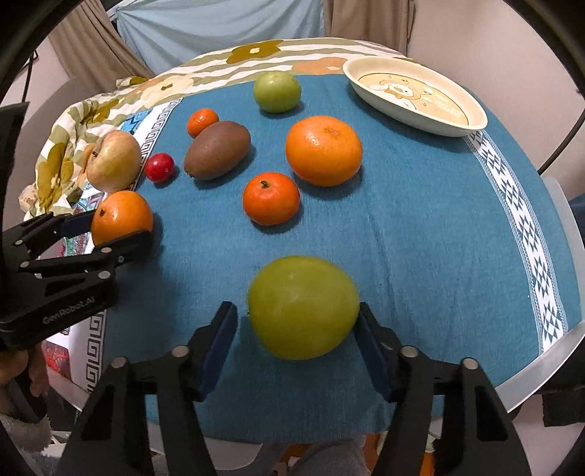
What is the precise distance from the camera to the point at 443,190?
16.2 cm

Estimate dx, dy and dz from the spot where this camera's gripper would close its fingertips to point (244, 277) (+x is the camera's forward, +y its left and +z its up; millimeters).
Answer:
(18, 34, 19)

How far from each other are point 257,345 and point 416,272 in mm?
115

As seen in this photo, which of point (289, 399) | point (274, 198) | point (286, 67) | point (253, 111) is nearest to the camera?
point (289, 399)

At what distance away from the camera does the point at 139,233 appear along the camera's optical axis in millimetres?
135

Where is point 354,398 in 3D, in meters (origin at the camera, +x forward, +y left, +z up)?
(0.109, -0.036, -0.088)

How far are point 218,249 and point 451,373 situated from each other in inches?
6.20

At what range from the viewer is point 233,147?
16.8cm

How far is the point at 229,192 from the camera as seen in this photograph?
177 mm

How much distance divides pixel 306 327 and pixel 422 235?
11.7cm

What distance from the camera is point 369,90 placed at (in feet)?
0.58

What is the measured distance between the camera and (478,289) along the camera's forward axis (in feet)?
0.41

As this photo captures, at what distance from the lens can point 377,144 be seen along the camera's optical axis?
0.19 meters

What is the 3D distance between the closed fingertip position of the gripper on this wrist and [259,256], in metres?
0.05

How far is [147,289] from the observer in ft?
0.49

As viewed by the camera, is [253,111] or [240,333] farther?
[253,111]

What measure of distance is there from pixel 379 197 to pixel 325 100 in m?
0.16

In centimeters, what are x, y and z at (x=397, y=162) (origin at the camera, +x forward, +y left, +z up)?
(17.7, -9.5, 8.0)

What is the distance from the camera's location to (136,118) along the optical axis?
27.7 cm

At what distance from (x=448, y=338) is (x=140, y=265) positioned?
0.792ft

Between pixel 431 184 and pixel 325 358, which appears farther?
pixel 431 184

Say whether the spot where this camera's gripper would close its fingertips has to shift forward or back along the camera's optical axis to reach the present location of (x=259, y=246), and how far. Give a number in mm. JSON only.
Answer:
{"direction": "forward", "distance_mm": 26}

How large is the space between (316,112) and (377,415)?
0.28m

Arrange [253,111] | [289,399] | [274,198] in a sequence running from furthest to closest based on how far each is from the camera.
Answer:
[253,111] → [274,198] → [289,399]

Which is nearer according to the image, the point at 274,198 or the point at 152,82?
the point at 274,198

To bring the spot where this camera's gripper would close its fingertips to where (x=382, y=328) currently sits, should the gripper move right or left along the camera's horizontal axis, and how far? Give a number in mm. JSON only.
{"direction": "right", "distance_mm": 37}

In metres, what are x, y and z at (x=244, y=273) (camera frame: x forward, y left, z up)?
(0.148, 0.033, -0.015)
